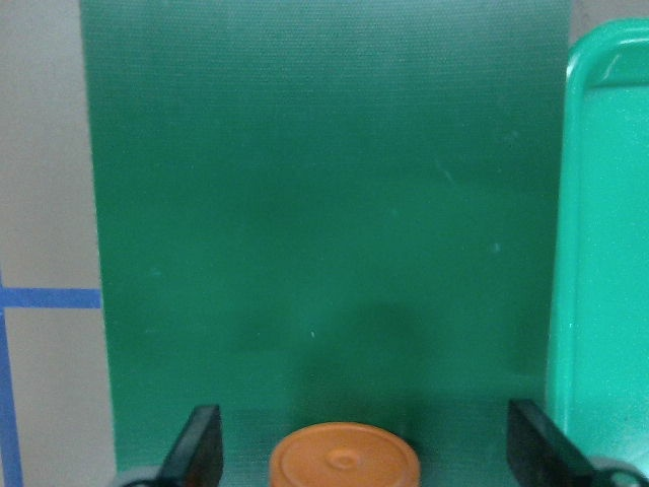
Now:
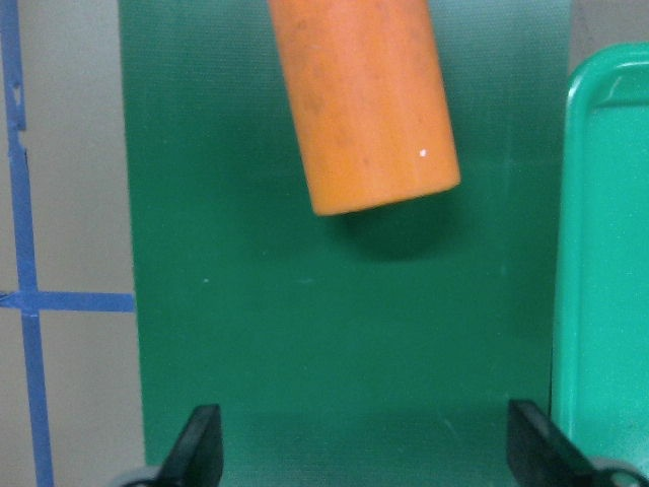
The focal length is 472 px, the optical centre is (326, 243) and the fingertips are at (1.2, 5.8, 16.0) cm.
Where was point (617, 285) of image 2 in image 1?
[615, 273]
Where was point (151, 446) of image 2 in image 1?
[124, 449]
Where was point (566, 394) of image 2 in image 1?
[560, 384]
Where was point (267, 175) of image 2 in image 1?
[244, 167]
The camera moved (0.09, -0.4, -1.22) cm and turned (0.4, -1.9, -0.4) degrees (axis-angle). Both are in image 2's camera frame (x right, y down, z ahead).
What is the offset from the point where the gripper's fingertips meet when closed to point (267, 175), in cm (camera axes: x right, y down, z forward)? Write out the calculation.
In image 1: (244, 167)
Lens distortion: small
Corrected for the turn = (244, 167) rotated by (-0.4, 1.9, 0.4) degrees = (261, 170)
Shift in x = 261 - 267 = -6 px, too small to triangulate
Depth: about 16.9 cm
Right of the camera = (x - centre x) * depth / focal length = (267 - 326) * 16.9 / 472 = -2.1 cm
Down from the camera = (y - centre y) * depth / focal length = (175 - 243) * 16.9 / 472 = -2.4 cm
Offset = (right, down, depth) - fingertips = (-2.1, -2.4, 16.9) - (1.2, 5.8, 16.0) = (-3.3, -8.2, 0.9) cm
If I closed now, would that point be between the fingertips? no
